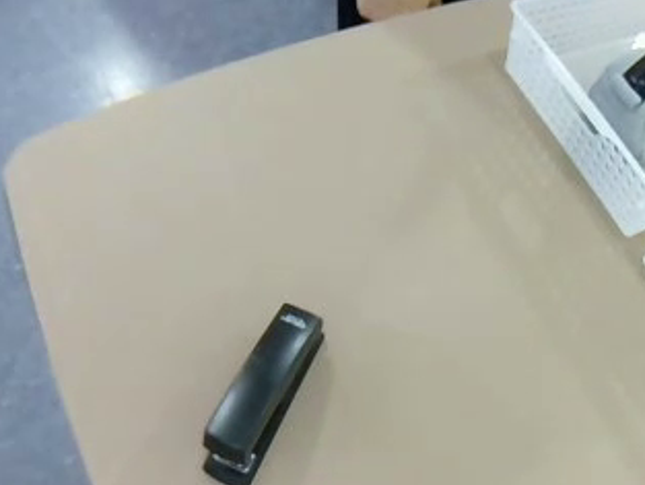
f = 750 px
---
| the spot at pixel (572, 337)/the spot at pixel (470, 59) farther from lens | The spot at pixel (470, 59) |
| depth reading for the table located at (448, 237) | 556mm |
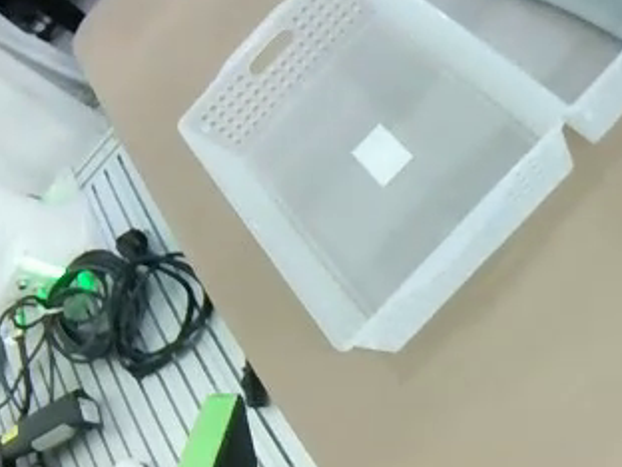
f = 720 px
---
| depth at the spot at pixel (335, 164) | 621mm |
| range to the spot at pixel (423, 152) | 576mm |
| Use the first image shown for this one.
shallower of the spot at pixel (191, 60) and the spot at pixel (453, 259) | The spot at pixel (453, 259) |
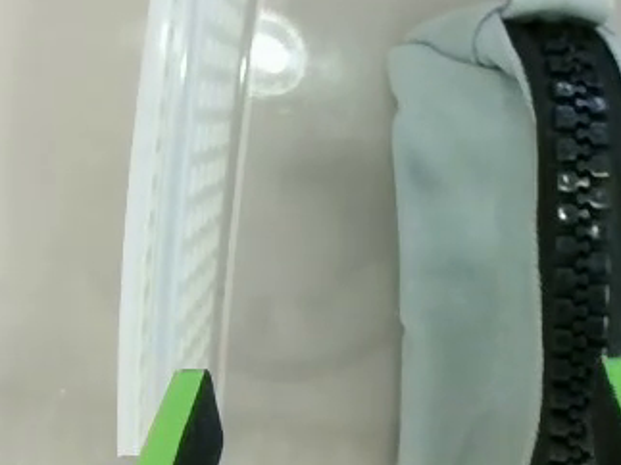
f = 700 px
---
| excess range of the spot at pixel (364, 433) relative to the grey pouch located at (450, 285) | 45mm |
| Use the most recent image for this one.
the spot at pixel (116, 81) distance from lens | 242mm |
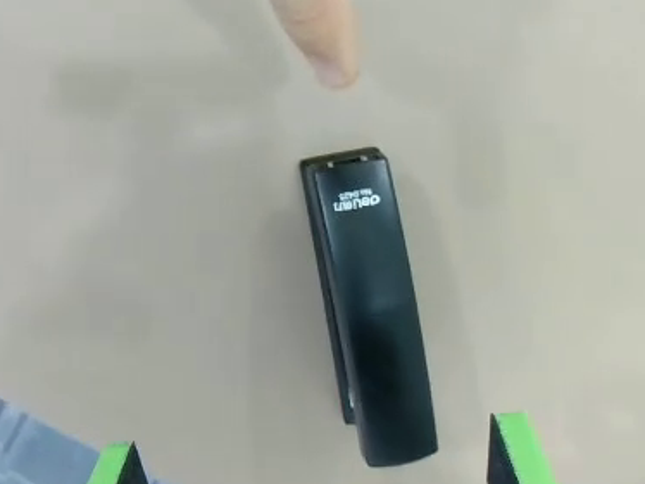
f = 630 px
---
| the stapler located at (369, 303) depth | 218mm |
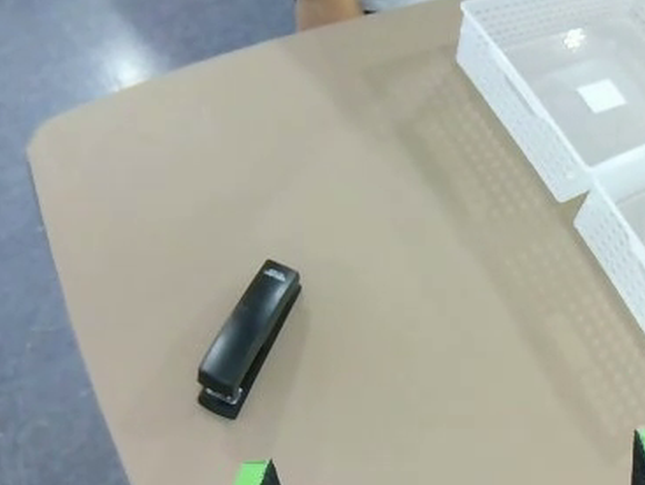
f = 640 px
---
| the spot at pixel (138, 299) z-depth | 504mm |
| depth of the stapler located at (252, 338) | 439mm |
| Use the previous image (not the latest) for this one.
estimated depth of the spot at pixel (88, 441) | 271mm |
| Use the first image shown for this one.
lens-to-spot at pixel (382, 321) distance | 521mm |
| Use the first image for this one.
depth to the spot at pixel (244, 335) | 513mm |
